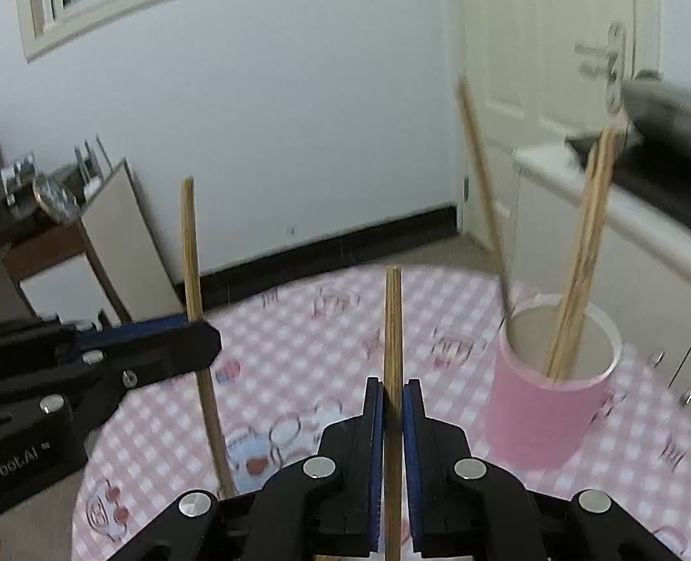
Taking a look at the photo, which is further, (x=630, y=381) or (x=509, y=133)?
(x=509, y=133)

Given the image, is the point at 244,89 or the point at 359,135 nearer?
the point at 244,89

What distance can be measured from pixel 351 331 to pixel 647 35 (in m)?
0.921

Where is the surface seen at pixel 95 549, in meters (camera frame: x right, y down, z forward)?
(-0.221, 0.222, 0.235)

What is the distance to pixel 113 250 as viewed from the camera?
1047 mm

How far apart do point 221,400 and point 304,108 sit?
4.418 ft

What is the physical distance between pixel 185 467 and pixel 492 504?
31.3cm

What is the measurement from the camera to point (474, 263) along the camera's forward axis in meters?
1.640

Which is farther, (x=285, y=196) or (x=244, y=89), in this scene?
(x=285, y=196)

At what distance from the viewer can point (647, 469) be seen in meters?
0.220

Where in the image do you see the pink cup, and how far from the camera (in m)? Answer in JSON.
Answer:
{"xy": [547, 408], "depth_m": 0.204}

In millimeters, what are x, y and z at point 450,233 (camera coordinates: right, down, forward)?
(496, -224, 1862)

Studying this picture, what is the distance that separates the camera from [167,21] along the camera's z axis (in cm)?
113.3

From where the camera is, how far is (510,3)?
1000 mm

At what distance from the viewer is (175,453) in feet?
1.034

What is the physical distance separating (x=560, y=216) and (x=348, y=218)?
1.296m

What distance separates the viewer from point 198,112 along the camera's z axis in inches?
53.31

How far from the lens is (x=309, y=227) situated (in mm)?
1738
